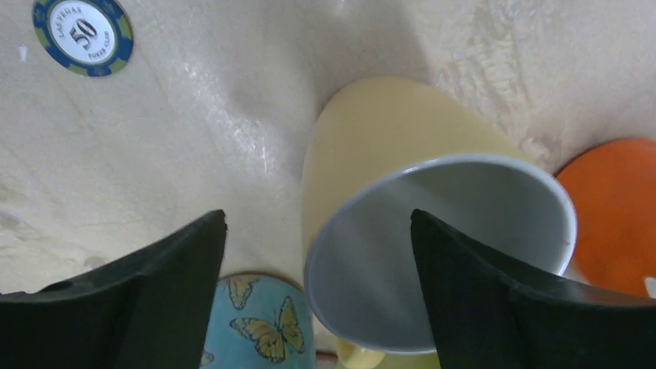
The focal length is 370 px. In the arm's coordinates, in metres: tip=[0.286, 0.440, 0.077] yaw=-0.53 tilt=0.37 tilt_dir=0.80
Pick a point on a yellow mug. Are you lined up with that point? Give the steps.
Yellow mug: at (407, 154)
Going straight down, the gripper lands at: (316, 236)
Error right in the picture ≈ 0.020 m
Error up in the picture ≈ 0.050 m
Picture right, in the arm's axes = (cos(yaw), sin(yaw)) = (cos(-0.53), sin(-0.53)) = (0.863, -0.506)
Picture up, in the arm's axes = (-sin(yaw), cos(yaw)) = (0.506, 0.863)
Move = error right × picture right + error up × picture up = 0.020 × (0.863, -0.506) + 0.050 × (0.506, 0.863) = (0.043, 0.033) m
Goal = tip + move = (0.286, 0.440) + (0.043, 0.033) = (0.329, 0.473) m
Distance to move = √(0.043² + 0.033²) = 0.054 m
Lined up (within 0.02 m)? 0.054 ≥ 0.02, so no
